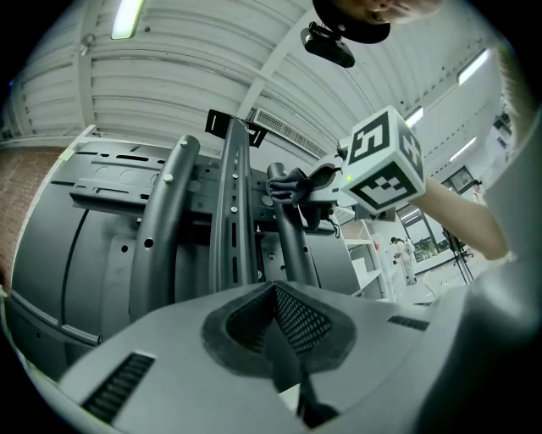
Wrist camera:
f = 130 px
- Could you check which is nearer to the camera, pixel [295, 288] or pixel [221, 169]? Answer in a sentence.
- Depth-wise, of pixel [295, 288] and pixel [221, 169], the nearer is pixel [295, 288].
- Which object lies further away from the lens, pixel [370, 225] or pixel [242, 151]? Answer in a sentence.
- Depth comparison of pixel [370, 225] and pixel [242, 151]: the farther is pixel [370, 225].
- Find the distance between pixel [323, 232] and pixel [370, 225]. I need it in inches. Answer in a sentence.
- The estimated distance from pixel [370, 225] to pixel [323, 232] is 191.0 inches.
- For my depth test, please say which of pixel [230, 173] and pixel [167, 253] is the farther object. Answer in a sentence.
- Of pixel [230, 173] and pixel [167, 253], the more distant from the viewpoint is pixel [230, 173].
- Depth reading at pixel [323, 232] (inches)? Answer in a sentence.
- The distance from the camera to pixel [323, 232] is 14.0 inches.
